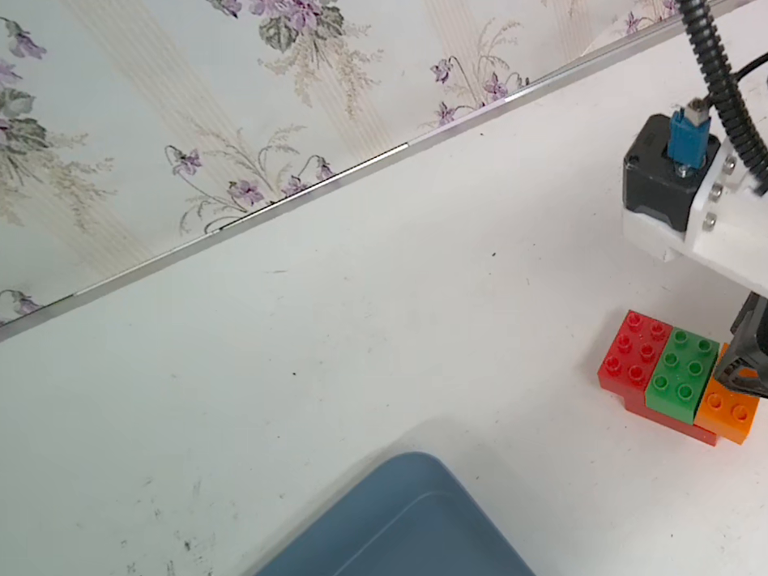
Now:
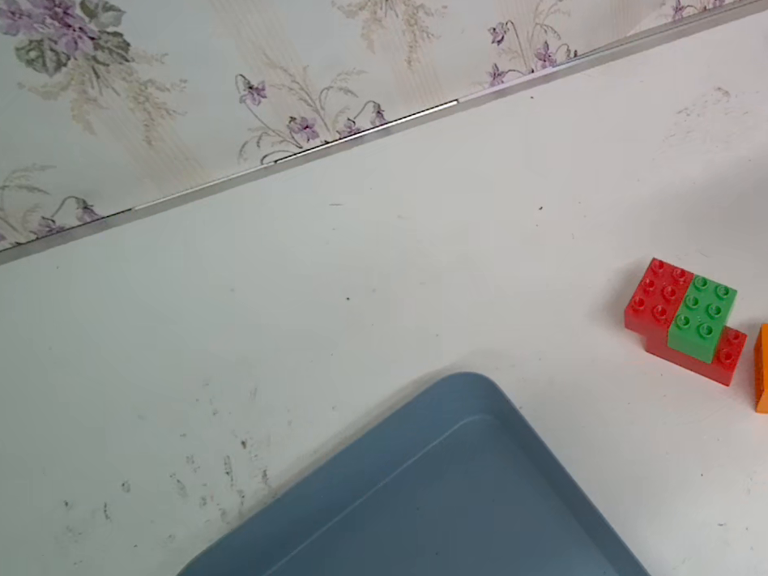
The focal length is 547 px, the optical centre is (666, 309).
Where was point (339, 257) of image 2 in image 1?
[284, 328]
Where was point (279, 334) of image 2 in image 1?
[223, 419]
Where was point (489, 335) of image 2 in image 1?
[443, 400]
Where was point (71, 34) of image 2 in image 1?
out of view
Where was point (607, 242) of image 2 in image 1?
[564, 285]
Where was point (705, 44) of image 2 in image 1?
[660, 59]
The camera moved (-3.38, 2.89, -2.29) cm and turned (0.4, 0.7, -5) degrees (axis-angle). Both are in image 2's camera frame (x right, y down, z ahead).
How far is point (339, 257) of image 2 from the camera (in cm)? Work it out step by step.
In image 1: (284, 328)
Lens distortion: small
Corrected for the turn = (284, 328) rotated by (-0.4, -0.7, 5) degrees = (274, 298)
Parallax in x = 274 - 339 = -65 px
Pixels from centre = 274 - 666 = -392 px
Depth = (focal length · move right - pixels from centre · move ahead) / parallax = (547 · (-3.38) - (-392) · (-2.29)) / (-65) = (-1848.86 - 897.68) / (-65) = -2746.54 / (-65) = 42.3 cm
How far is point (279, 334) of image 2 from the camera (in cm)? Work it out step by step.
In image 1: (223, 419)
Lens distortion: small
Corrected for the turn = (223, 419) rotated by (-0.4, -0.7, 5) degrees = (203, 384)
Parallax in x = 203 - 279 = -76 px
Pixels from centre = 203 - 666 = -463 px
Depth = (focal length · move right - pixels from centre · move ahead) / parallax = (547 · (-3.38) - (-463) · (-2.29)) / (-76) = (-1848.86 - 1060.27) / (-76) = -2909.13 / (-76) = 38.3 cm
